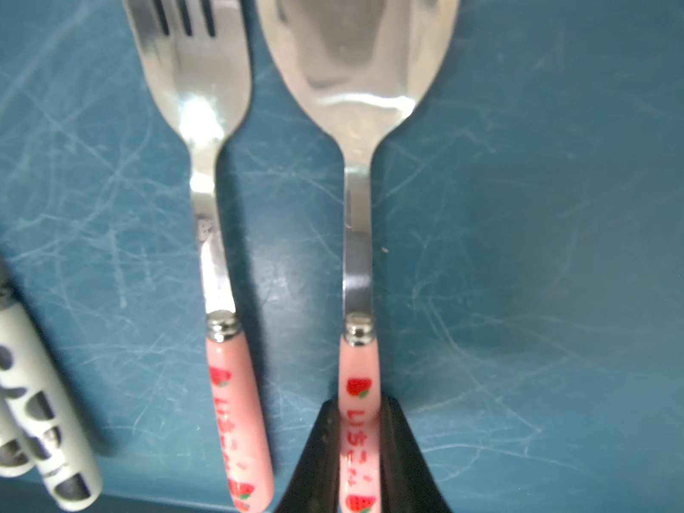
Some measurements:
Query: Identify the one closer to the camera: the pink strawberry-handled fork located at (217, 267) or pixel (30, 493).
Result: The pink strawberry-handled fork located at (217, 267) is the nearer one.
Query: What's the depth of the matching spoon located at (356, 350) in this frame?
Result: About 3.1 inches from the camera.
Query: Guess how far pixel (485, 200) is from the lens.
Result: Approximately 2.8 inches.
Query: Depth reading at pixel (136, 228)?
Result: I'd estimate 3.3 inches.
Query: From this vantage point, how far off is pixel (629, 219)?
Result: Close to 2.7 inches.
